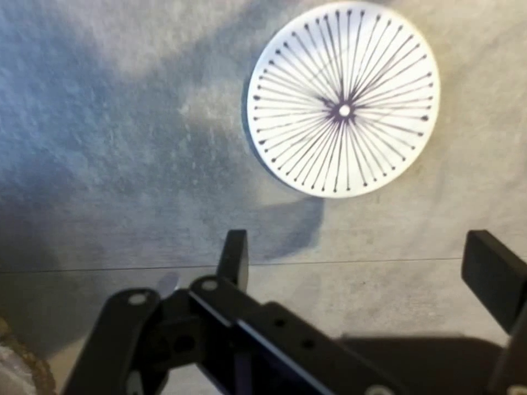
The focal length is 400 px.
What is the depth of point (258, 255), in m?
0.264
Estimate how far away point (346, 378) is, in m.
0.073
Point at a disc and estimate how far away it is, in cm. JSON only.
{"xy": [344, 136], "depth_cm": 22.5}
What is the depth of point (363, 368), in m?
0.075
